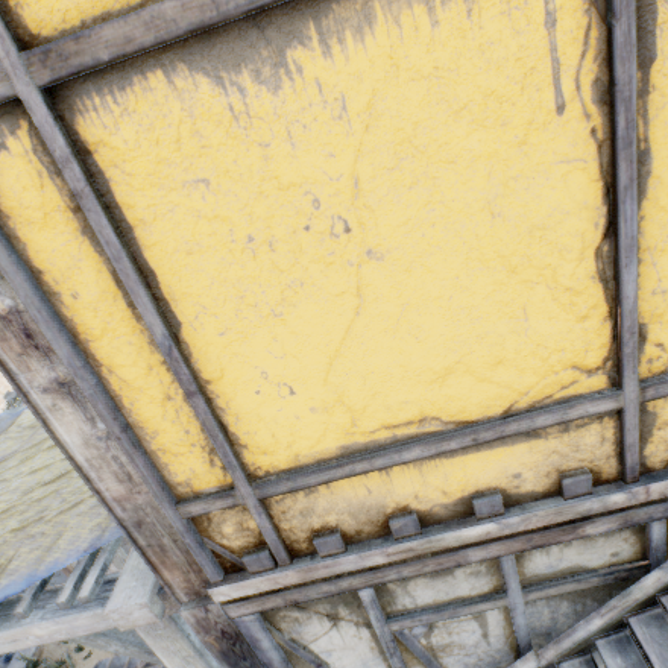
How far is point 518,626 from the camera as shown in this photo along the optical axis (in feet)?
8.74

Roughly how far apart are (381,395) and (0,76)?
167 cm

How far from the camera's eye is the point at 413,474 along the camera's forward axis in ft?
7.43

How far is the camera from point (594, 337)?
1.96 metres

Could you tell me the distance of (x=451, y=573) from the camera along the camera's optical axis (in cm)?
252

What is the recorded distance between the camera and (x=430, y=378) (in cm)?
204

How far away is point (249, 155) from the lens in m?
1.68

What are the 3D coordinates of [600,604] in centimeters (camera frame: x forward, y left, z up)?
(265, -155, -157)

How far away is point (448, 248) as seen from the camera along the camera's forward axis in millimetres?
1805

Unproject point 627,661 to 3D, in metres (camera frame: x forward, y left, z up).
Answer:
(2.34, -1.52, -1.70)

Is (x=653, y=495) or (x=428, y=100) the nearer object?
(x=428, y=100)

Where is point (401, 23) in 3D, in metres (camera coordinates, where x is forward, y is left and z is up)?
(1.52, -0.21, 0.93)

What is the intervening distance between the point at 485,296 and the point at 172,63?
1.32 meters

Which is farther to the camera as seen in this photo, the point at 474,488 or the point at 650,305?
the point at 474,488

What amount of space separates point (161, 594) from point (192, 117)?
252 cm

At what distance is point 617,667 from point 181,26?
3342 millimetres

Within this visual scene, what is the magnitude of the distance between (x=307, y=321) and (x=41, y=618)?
2.57 m

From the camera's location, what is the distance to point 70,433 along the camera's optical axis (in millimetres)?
2153

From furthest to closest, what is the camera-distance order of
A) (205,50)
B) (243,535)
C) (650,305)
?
1. (243,535)
2. (650,305)
3. (205,50)

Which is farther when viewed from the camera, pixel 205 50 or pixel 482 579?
pixel 482 579

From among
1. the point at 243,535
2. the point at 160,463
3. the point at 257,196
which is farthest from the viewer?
the point at 243,535

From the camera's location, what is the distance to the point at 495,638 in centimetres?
277

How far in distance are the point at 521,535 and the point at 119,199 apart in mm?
2306
